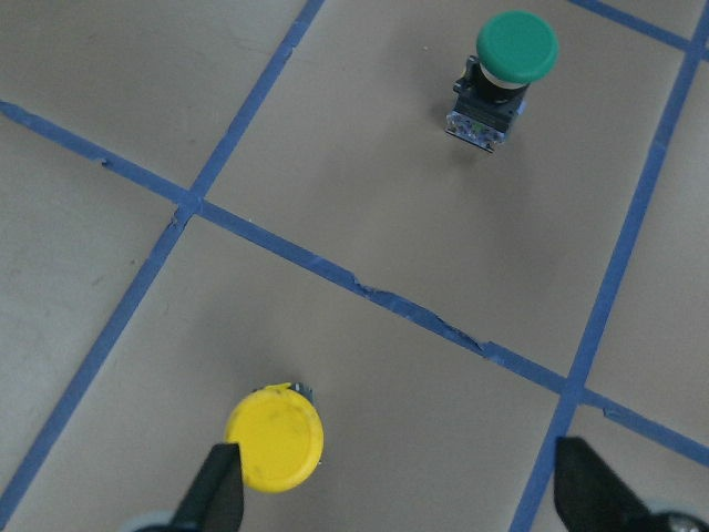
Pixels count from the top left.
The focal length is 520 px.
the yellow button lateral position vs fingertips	left by 4.4 centimetres
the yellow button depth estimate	20.1 centimetres
